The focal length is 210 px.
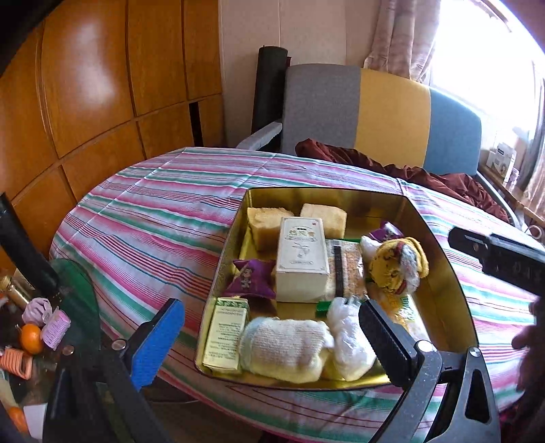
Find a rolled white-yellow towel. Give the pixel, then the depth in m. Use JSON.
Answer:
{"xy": [286, 347], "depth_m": 0.148}

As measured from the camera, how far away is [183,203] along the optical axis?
0.397 m

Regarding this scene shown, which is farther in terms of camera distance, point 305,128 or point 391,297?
point 305,128

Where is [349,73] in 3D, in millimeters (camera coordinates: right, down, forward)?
(382, -807, 735)

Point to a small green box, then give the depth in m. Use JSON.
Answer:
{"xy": [227, 332], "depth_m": 0.171}

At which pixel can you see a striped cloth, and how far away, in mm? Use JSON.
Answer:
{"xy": [153, 211], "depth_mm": 378}

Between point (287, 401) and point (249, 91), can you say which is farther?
point (249, 91)

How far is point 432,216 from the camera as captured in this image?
1.143 ft

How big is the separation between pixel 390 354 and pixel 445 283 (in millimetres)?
213

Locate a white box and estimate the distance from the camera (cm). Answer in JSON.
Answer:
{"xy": [301, 259], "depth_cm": 20.8}

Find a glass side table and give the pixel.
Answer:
(79, 304)

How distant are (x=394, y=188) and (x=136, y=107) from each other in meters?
0.973

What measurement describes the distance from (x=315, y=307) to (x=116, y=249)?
1.115 ft

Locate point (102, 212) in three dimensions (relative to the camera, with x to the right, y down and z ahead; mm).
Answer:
(-427, -66, 397)

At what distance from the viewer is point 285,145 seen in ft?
3.353

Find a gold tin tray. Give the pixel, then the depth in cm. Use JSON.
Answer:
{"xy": [439, 259], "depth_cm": 20.9}

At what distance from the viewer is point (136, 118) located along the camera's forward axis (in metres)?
0.634

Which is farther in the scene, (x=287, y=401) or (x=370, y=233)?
(x=370, y=233)

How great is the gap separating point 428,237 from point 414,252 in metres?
0.096

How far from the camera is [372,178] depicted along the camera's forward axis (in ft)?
1.507

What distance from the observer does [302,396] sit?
153mm

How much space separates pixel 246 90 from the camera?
1.128 meters

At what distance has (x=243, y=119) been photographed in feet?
4.175
